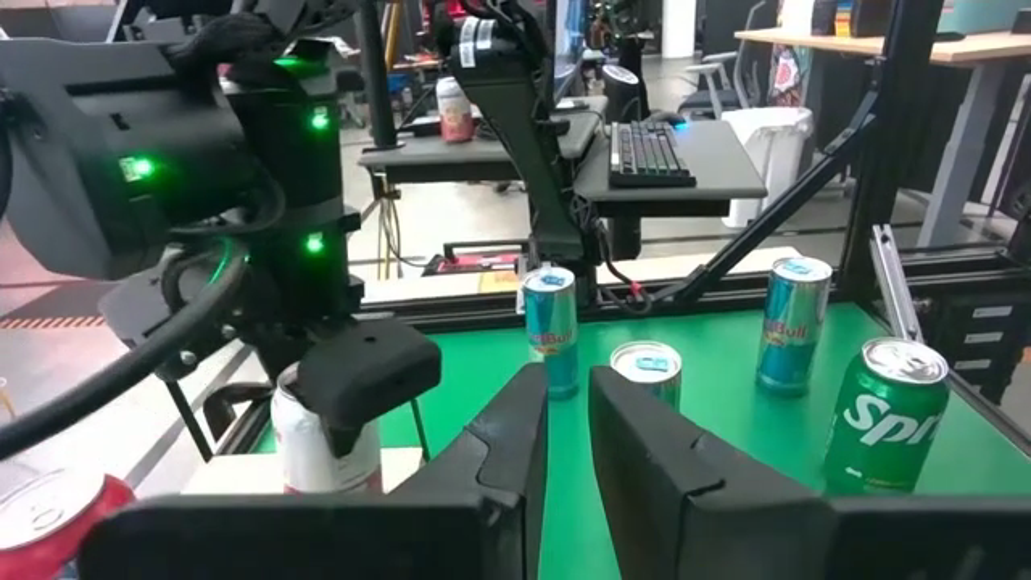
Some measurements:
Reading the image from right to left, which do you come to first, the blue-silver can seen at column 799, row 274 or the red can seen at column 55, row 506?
The blue-silver can.
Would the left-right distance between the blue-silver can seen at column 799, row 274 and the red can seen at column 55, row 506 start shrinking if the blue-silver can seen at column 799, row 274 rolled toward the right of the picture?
No.
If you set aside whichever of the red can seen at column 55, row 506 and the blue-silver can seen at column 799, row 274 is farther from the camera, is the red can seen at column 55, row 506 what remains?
Yes.
